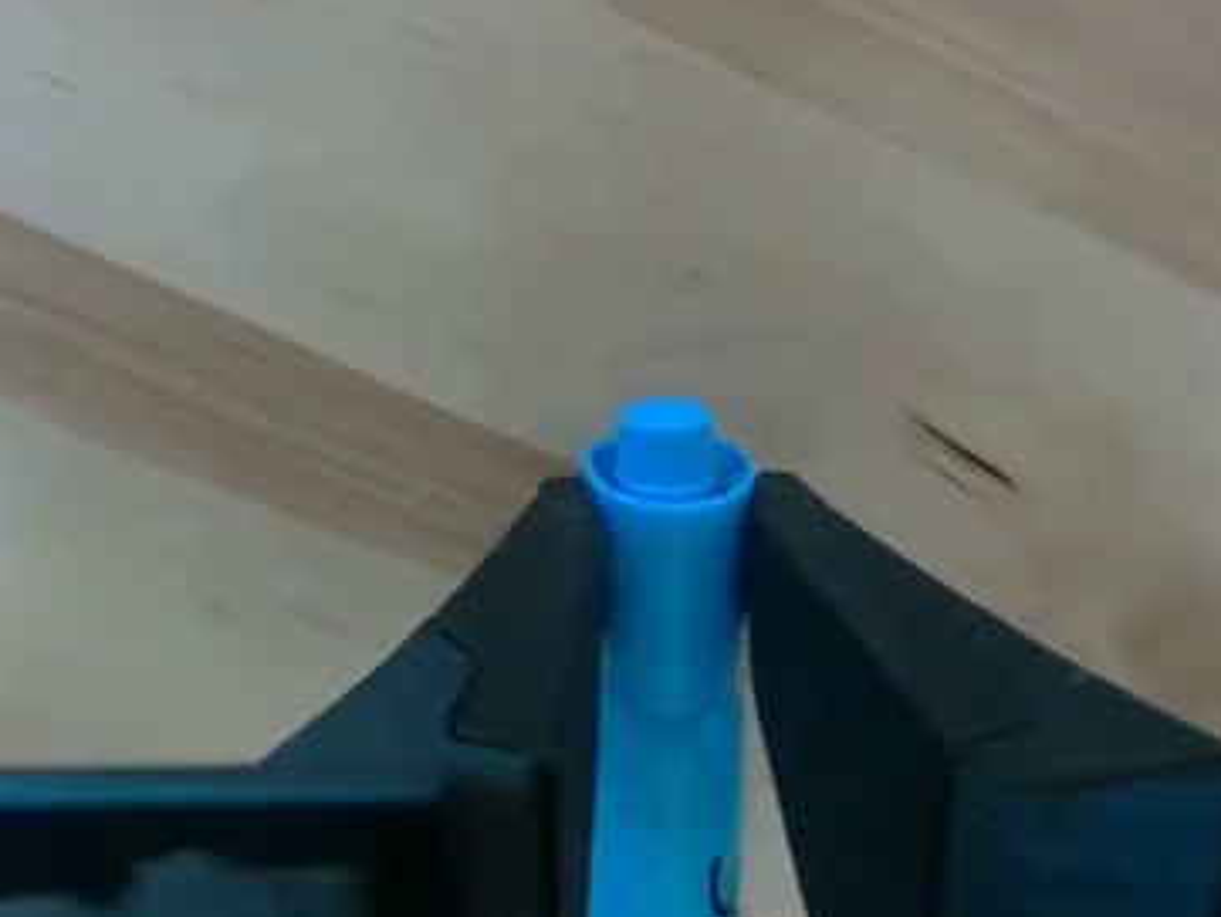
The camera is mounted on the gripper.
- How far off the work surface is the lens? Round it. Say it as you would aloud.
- eleven centimetres
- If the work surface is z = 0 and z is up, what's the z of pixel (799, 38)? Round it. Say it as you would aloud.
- zero centimetres
